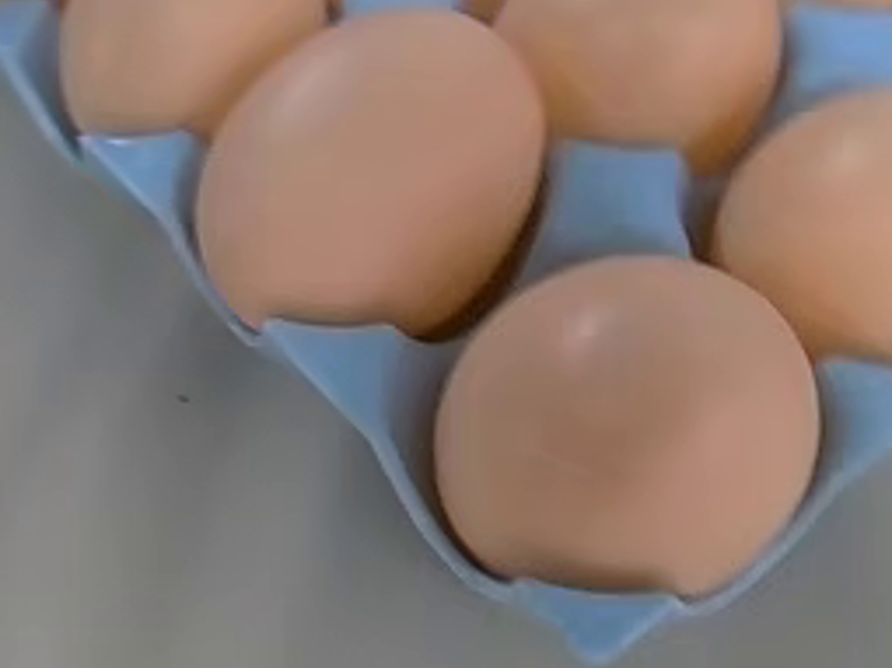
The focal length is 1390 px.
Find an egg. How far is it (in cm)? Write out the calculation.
Pixel: (376, 166)
Edges: (208, 156), (535, 183)
Size in the image = sqrt((535 - 208)^2 + (183 - 156)^2) = 328 px
Physical size: about 4.4 cm
Depth = focal length * physical size / size in the image = 1390 * 4.4 / 328 = 18.6 cm
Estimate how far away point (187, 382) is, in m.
0.214
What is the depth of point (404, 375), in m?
0.170
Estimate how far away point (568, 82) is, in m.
0.193
